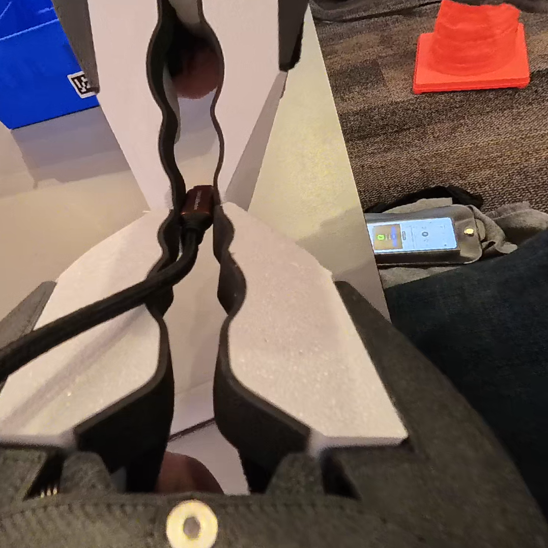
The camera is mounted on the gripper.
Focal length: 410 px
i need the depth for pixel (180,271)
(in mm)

100 mm.

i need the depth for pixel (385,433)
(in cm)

7.0 cm.

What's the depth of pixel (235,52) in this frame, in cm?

13.0 cm.

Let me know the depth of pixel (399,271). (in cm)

68.6 cm.

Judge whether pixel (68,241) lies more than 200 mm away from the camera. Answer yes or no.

Yes.

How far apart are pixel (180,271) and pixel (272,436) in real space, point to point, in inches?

1.8 in.

